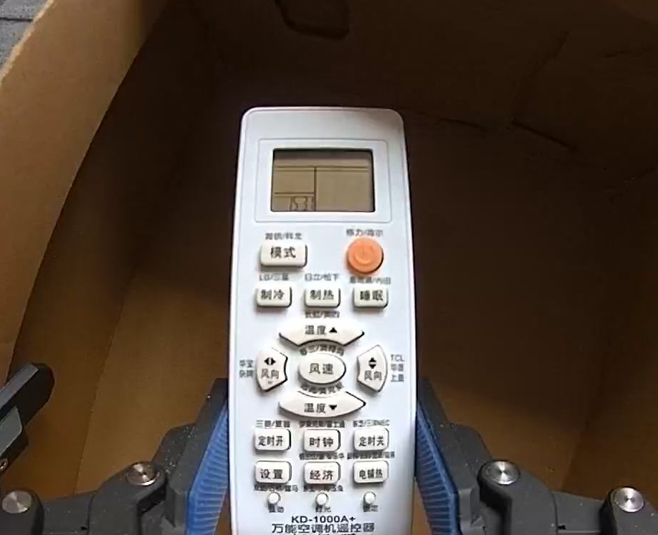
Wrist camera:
<question>What's the camera's distance to the point at 264,117?</question>
<answer>12 centimeters</answer>
<question>In this picture, how far from the camera is the point at 612,158?</question>
<answer>16 centimeters</answer>
<question>If you measured from the camera, how much farther would the point at 442,105 be than the point at 607,521?</question>
<answer>11 centimeters</answer>
